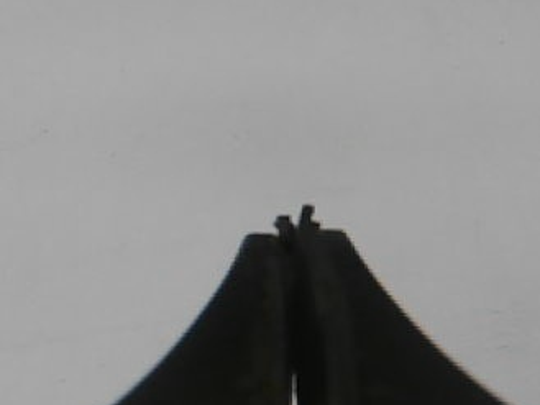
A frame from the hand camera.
closest to lens, the spot at pixel (184,389) or the spot at pixel (274,140): The spot at pixel (184,389)
closest to lens, the spot at pixel (511,89) or the spot at pixel (45,304): The spot at pixel (45,304)
the spot at pixel (184,389) / the spot at pixel (460,279) distance: 28.8cm
Euclidean distance the spot at pixel (274,140) to the spot at pixel (445,100): 9.1cm
the spot at pixel (460,279) depth estimate: 35.4cm
the spot at pixel (240,125) camera range: 39.0cm
